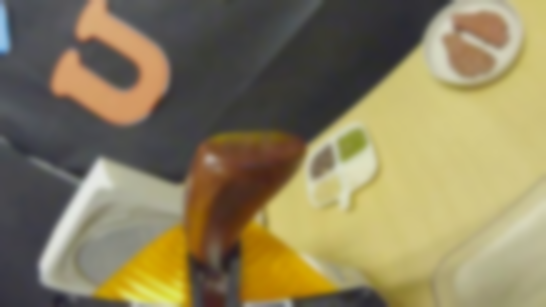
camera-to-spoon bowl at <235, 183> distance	79 millimetres
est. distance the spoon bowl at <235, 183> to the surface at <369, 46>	645 millimetres
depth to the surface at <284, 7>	560 millimetres
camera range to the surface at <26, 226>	668 millimetres
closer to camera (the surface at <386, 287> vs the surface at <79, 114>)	the surface at <386, 287>
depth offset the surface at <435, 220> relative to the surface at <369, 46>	-248 millimetres
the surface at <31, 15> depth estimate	491 millimetres
